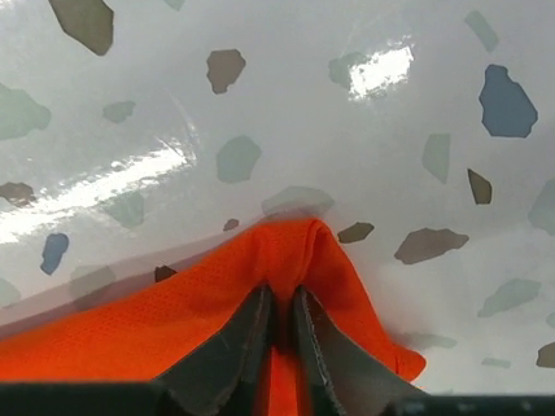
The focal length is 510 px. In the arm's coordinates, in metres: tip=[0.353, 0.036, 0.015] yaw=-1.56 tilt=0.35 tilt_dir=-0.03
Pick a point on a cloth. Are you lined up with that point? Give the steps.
Cloth: at (132, 337)
Going straight down, the gripper lands at: (280, 294)
Error right in the picture ≈ -0.046 m
Error up in the picture ≈ -0.016 m
Picture right, in the arm's axes = (cos(yaw), sin(yaw)) = (cos(-1.56), sin(-1.56)) = (0.011, -1.000)
Picture up, in the arm's axes = (-sin(yaw), cos(yaw)) = (1.000, 0.011)
Move = error right × picture right + error up × picture up = -0.046 × (0.011, -1.000) + (-0.016) × (1.000, 0.011) = (-0.017, 0.046) m
Goal = tip + move = (0.353, 0.036) + (-0.017, 0.046) = (0.336, 0.082) m
Length of the move = √((-0.017)² + 0.046²) = 0.049 m
Lined up (within 0.02 m)? 0.049 ≥ 0.02, so no
